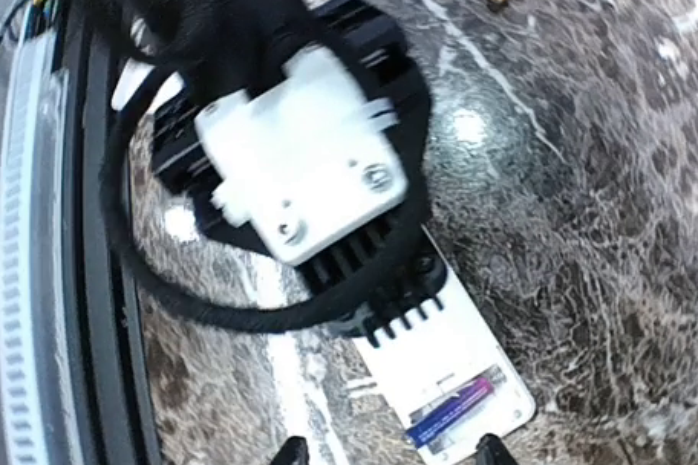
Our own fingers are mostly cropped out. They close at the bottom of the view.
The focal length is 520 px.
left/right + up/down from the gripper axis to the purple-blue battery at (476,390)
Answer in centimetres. right by 3.6 cm; down by 7.9 cm
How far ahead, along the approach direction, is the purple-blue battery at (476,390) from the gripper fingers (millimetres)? 91 mm
